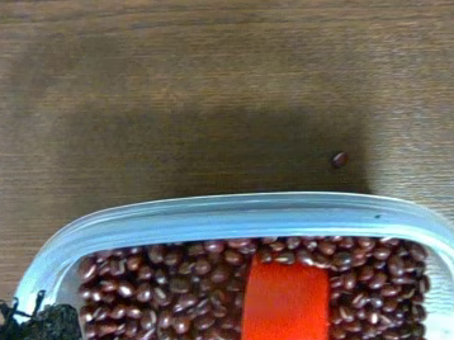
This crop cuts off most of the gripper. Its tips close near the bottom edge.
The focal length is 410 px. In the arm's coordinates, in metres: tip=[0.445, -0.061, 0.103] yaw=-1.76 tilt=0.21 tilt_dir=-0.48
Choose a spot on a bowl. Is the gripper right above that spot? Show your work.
Bowl: pixel (260, 213)
Spot straight below the gripper: (275, 237)
Gap right in the picture ≈ -0.005 m
Gap up in the picture ≈ 0.016 m
Picture right, in the arm's axes = (cos(yaw), sin(yaw)) = (cos(-1.76), sin(-1.76)) = (-0.188, -0.982)
Picture up, in the arm's axes = (-sin(yaw), cos(yaw)) = (0.982, -0.188)
Move = gap right · picture right + gap up · picture up = -0.005 · (-0.188, -0.982) + 0.016 · (0.982, -0.188) = (0.017, 0.002) m
Goal = tip + move = (0.445, -0.061) + (0.017, 0.002) = (0.462, -0.059) m
Distance to move = √(0.017² + 0.002²) = 0.017 m
Lined up (within 0.02 m)? 0.017 < 0.02, so yes
